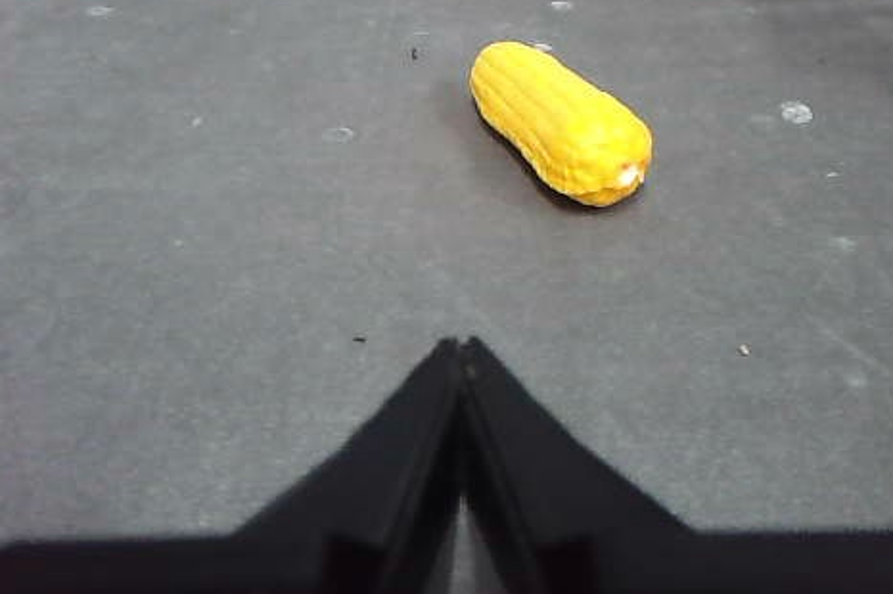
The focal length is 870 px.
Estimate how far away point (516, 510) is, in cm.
8.2
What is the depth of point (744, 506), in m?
0.25
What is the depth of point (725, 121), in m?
0.44
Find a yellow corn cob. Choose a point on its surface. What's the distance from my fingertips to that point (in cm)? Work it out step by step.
Where the fingertips would meet: pixel (465, 399), depth: about 12.3 cm
Yellow corn cob: pixel (560, 123), depth: about 36.9 cm
Forward = object depth - fingertip depth = 36.9 - 12.3 = 24.6 cm
Right of the fingertips: about 4.2 cm
Down from the fingertips: about -5.8 cm
Distance = sqrt(forward^2 + right^2 + down^2) = sqrt(24.6^2 + 4.2^2 + (-5.8)^2) = 25.6 cm
